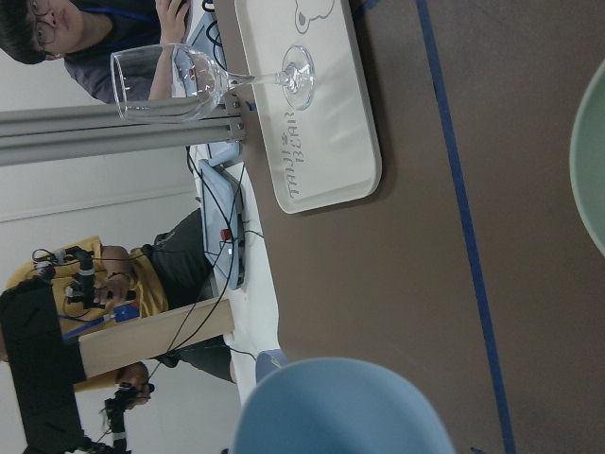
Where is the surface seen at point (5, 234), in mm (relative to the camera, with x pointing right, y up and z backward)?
(-1427, -22, -2099)

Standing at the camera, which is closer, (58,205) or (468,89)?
(468,89)

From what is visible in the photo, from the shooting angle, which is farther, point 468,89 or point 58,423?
point 58,423

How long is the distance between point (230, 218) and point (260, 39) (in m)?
0.52

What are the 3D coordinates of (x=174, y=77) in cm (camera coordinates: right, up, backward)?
(-12.1, 14.4, -41.5)

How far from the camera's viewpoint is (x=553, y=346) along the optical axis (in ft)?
0.97

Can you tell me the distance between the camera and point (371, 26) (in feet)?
1.26

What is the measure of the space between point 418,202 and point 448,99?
90mm

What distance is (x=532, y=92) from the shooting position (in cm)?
27.3

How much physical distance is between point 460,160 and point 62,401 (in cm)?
110.7

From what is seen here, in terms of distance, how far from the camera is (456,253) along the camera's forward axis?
354 mm

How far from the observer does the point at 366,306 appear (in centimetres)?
48.1

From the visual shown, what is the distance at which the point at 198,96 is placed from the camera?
0.43 metres

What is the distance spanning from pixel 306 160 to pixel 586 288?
327mm

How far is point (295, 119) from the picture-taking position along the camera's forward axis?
20.79 inches

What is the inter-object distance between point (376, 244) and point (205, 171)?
757 mm

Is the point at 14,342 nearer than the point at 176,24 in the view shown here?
Yes

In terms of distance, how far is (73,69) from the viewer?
4.478ft

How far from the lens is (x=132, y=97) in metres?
0.41

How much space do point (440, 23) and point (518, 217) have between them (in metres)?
0.15

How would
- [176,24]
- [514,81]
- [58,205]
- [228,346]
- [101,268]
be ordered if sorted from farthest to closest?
[58,205] > [101,268] > [228,346] > [176,24] > [514,81]

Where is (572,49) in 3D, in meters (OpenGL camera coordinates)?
(0.153, 0.102, -0.248)

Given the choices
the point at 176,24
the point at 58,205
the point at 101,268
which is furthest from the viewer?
the point at 58,205
